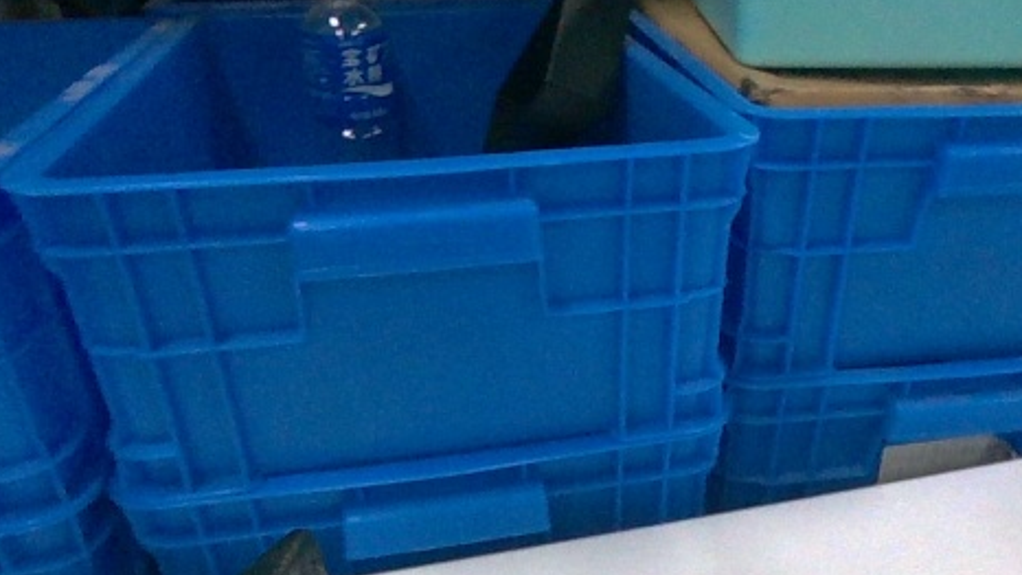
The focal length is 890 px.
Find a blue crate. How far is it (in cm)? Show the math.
Pixel: (310, 319)
Endpoints: (58, 275), (742, 178)
Span in the image = sqrt((742 - 58)^2 + (275 - 178)^2) = 691 px
Physical span ≈ 29.6 cm
Distance from the camera = focal length * physical span / span in the image = 890 * 29.6 / 691 = 38.1 cm
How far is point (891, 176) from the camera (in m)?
0.47
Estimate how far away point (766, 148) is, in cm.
45.3
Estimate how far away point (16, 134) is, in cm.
39.0
